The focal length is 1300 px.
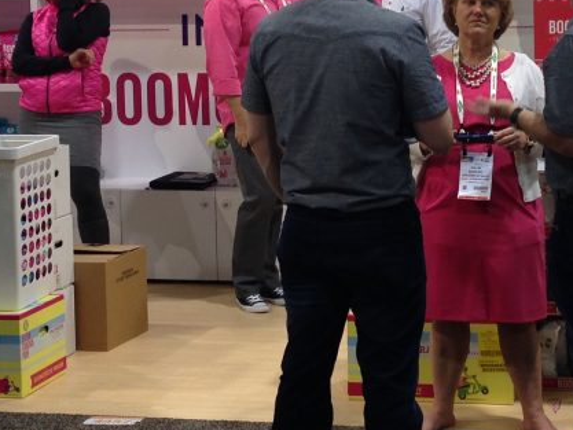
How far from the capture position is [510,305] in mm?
3844

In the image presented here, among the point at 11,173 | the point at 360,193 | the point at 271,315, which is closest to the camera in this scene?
the point at 360,193

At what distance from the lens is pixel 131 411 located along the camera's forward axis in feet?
14.7

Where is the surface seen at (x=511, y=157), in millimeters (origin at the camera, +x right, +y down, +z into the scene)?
(666, -170, 3818)

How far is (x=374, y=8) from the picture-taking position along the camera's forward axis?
291 cm

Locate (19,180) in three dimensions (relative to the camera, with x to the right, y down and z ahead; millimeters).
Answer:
(-937, -125, 4714)

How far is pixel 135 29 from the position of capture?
21.4ft

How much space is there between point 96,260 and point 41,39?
1013 mm

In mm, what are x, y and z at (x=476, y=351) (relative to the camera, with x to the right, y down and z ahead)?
(636, 456, 4369)

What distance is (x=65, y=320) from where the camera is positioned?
16.7 feet

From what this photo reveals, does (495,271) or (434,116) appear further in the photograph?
(495,271)

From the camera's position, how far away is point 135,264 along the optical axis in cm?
545

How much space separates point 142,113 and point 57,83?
40.4 inches

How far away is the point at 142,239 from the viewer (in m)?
6.45

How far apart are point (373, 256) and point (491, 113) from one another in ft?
1.97

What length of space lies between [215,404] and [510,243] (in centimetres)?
127

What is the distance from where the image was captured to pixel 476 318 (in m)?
3.88

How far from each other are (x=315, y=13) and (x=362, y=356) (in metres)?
0.79

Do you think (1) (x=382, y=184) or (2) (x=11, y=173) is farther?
(2) (x=11, y=173)

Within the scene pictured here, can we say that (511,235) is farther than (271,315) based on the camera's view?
No

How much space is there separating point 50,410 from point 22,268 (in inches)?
20.7

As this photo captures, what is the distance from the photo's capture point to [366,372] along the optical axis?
304cm

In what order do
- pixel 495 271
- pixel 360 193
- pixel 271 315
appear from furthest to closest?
pixel 271 315, pixel 495 271, pixel 360 193
